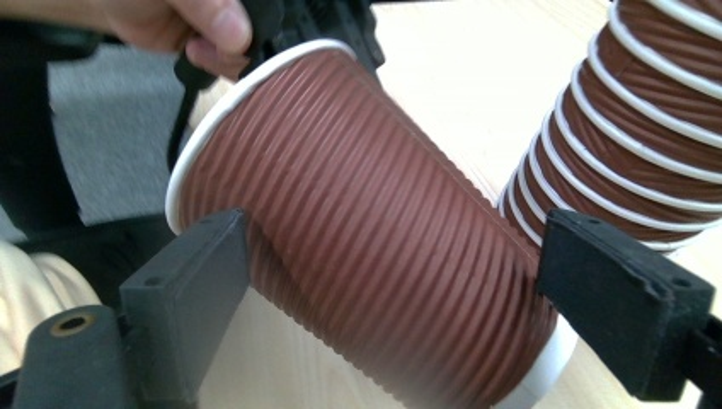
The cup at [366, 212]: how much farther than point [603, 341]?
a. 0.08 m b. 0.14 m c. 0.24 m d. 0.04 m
d.
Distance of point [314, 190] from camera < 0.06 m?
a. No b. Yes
a.
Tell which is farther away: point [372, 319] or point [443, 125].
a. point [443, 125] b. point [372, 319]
a.
